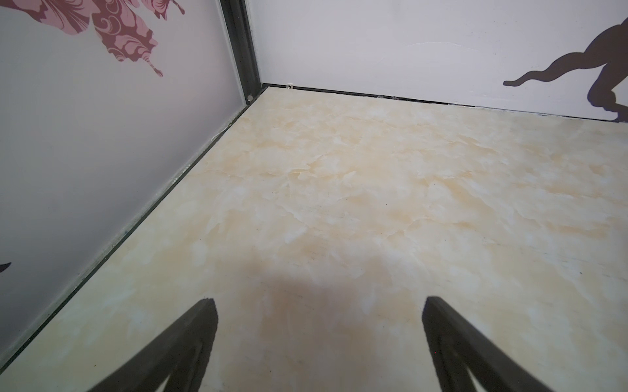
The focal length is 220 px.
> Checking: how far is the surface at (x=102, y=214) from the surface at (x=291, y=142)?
0.22 meters
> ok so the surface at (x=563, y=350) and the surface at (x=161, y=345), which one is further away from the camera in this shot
the surface at (x=563, y=350)
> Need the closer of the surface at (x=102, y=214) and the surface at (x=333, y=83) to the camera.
the surface at (x=102, y=214)
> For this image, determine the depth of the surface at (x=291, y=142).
0.29 meters
